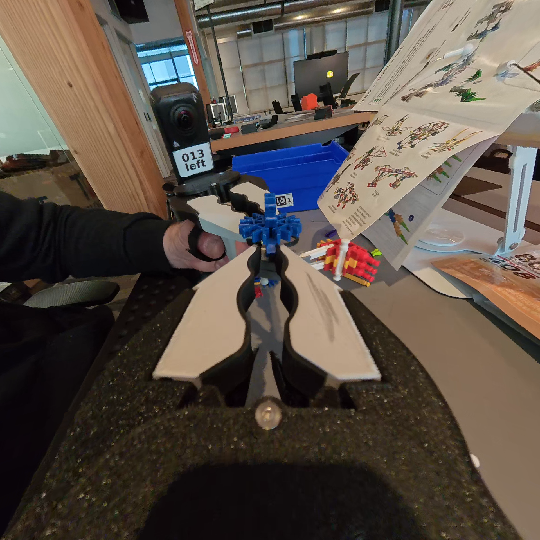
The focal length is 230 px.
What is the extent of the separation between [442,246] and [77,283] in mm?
760

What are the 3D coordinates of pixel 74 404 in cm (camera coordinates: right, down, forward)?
(-17.7, 12.1, 20.4)

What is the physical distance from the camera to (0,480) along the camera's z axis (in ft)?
0.620

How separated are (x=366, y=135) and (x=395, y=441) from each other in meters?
0.352

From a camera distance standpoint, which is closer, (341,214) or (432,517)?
(432,517)

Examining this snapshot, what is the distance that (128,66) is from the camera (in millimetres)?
4080

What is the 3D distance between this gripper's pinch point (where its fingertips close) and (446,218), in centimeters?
38.8

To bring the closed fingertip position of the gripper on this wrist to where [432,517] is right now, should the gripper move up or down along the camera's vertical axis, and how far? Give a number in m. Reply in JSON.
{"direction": "down", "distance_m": 0.057}

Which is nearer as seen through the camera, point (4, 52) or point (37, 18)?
point (37, 18)

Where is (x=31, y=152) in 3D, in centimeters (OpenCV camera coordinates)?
(-295.3, -145.6, 281.0)

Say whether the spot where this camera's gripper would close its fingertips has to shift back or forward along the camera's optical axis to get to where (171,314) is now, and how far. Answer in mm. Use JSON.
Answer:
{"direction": "back", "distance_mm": 70}

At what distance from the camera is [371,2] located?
4.991m

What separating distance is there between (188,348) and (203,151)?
23.3 cm

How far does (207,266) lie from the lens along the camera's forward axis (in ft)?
0.958

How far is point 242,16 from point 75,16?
246.00 inches

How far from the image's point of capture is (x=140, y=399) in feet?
0.189

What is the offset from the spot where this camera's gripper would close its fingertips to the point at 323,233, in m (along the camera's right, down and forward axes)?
(0.099, -0.054, 0.272)

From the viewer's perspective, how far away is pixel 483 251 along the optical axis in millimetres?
303

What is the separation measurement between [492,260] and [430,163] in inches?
7.14

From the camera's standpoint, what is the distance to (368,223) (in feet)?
0.718

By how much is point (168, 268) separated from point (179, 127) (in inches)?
7.80

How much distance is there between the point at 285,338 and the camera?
0.246 ft

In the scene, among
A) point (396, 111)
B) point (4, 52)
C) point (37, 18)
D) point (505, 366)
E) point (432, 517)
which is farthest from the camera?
point (4, 52)

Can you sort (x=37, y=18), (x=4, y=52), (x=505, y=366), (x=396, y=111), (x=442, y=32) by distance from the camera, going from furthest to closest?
(x=4, y=52)
(x=37, y=18)
(x=442, y=32)
(x=396, y=111)
(x=505, y=366)

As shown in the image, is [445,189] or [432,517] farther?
[445,189]

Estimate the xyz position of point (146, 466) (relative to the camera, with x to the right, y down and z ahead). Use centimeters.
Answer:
(-2.4, 3.8, 4.3)

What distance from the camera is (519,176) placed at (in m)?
0.220
